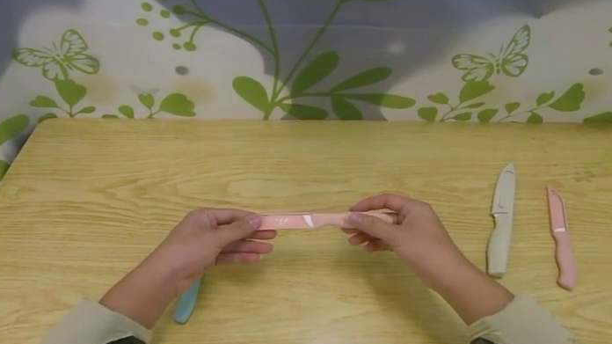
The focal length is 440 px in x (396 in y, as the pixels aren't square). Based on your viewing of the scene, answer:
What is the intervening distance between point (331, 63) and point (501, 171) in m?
0.302

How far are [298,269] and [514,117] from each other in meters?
0.455

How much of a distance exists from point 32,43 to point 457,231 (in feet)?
2.100

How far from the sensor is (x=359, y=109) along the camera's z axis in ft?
2.306

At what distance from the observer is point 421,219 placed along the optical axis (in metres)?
0.449

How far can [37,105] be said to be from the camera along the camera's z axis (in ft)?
2.217

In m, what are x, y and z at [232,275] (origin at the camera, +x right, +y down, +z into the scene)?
(-0.085, 0.132, 0.524)

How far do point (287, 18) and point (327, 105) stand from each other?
0.186m

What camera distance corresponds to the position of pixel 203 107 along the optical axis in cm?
69.1

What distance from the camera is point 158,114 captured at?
0.707 metres

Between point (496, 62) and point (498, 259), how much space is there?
287mm

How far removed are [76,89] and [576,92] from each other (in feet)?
2.511

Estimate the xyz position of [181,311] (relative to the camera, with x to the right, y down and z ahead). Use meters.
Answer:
(-0.134, 0.166, 0.491)

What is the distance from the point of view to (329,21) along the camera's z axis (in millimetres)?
542

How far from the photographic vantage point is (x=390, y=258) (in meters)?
0.546

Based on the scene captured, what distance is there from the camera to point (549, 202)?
61.2 cm

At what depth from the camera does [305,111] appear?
698 millimetres

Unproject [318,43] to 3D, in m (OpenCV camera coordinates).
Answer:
(0.017, -0.190, 0.575)
